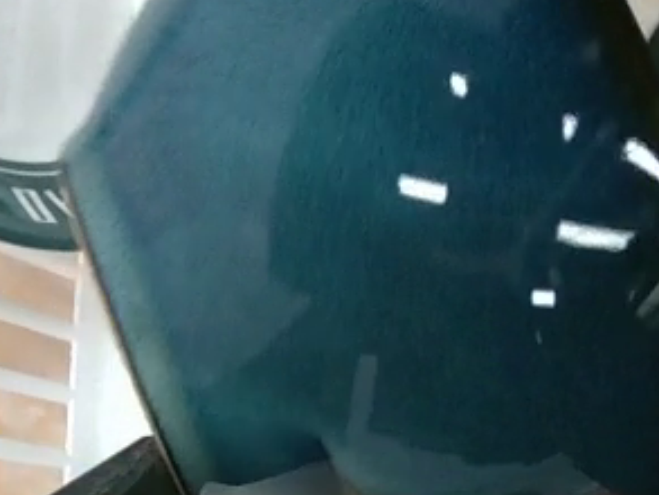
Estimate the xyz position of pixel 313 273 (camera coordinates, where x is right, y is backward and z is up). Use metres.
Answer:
(-0.001, -0.111, -0.003)

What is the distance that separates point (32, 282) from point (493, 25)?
0.732 ft

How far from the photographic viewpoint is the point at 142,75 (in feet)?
0.421

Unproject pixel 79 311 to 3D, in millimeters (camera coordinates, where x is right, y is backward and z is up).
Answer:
(-77, -315, -21)

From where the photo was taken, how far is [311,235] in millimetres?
111

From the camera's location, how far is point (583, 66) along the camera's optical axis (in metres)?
0.107

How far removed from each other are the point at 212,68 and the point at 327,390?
0.041m

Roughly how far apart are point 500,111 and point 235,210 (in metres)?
0.033

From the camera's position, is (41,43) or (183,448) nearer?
(183,448)

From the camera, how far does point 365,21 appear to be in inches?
4.36

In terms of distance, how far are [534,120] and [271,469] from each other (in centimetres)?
5.1

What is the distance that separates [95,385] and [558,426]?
22.9 centimetres

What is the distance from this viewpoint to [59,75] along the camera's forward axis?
293mm

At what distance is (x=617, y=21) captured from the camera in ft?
0.364

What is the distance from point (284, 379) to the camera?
0.113 m

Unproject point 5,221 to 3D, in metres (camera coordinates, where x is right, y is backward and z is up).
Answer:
(-0.077, -0.245, 0.006)

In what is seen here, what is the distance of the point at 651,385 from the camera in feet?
0.359

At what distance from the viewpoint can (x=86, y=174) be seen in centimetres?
13.1

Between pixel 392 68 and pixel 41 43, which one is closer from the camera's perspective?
pixel 392 68
